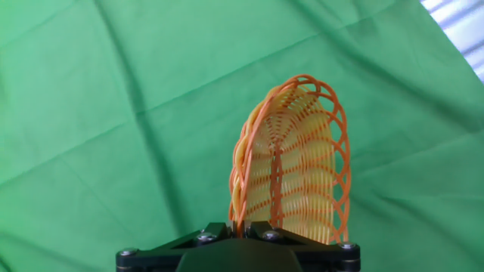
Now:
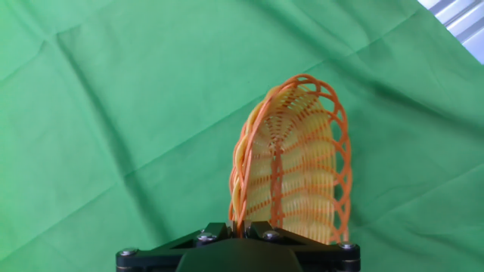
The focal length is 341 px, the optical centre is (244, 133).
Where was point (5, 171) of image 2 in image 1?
[37, 100]
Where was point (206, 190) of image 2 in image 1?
[203, 135]
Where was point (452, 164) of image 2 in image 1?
[419, 135]
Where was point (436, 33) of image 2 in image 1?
[420, 18]
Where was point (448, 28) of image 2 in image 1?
[431, 14]
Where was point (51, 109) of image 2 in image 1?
[81, 51]
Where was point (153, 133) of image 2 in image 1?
[164, 81]
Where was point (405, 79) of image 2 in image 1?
[387, 56]
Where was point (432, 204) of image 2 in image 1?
[396, 168]
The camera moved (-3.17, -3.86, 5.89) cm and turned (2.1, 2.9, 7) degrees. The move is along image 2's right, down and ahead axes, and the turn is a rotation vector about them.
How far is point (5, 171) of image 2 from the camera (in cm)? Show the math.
Match in image 1: (37, 100)
Lens distortion: small
Without the rotation = (37, 100) rotated by (-2.1, -2.9, -7) degrees = (11, 139)
Parallax in y = 139 - 171 = -32 px
Pixels from centre = 139 - 133 = 6 px
Depth = (focal length × move down - pixels from centre × move ahead) / parallax = (341 × (-3.86) - 6 × 5.89) / (-32) = (-1316.26 - 35.34) / (-32) = -1351.6 / (-32) = 42.2 cm
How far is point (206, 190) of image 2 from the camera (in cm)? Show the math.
Match in image 1: (203, 135)
Lens distortion: small
Without the rotation = (203, 135) rotated by (-2.1, -2.9, -7) degrees = (187, 154)
Parallax in y = 154 - 190 = -36 px
Pixels from centre = 154 - 133 = 21 px
Depth = (focal length × move down - pixels from centre × move ahead) / parallax = (341 × (-3.86) - 21 × 5.89) / (-36) = (-1316.26 - 123.69) / (-36) = -1439.95 / (-36) = 40.0 cm
